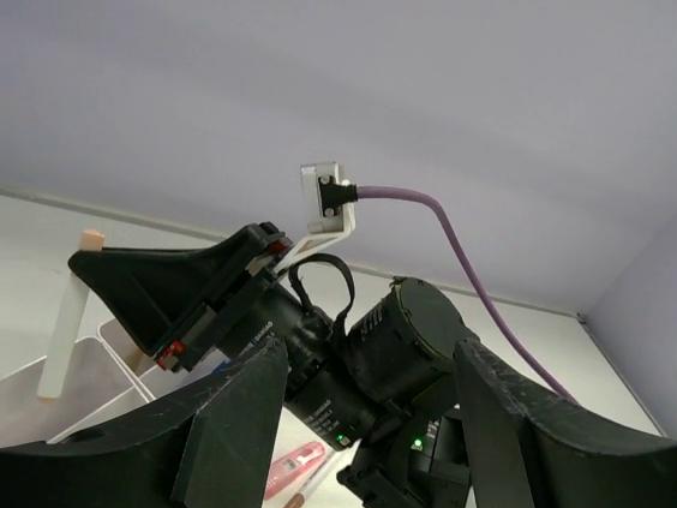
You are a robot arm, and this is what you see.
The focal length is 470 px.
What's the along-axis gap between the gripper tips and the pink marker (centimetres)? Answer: 8.2
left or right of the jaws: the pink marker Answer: left
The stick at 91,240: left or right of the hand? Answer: left
